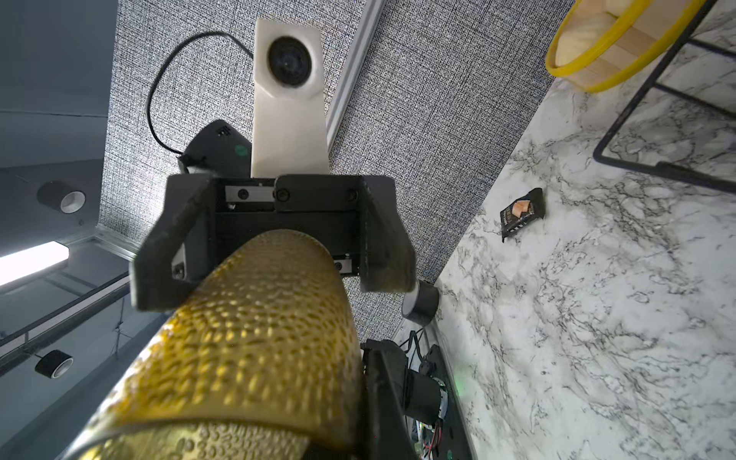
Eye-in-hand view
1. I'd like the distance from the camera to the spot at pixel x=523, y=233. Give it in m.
Roughly 0.425 metres.
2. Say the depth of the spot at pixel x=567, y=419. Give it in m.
0.253 metres.
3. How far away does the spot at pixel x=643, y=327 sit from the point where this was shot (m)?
The camera is 0.225 metres from the spot at pixel x=643, y=327.
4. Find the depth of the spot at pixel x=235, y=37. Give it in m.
Approximately 0.600 metres.
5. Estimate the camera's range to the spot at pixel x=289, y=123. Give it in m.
Depth: 0.133 metres.
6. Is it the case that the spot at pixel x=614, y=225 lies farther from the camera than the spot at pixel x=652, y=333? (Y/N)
Y.
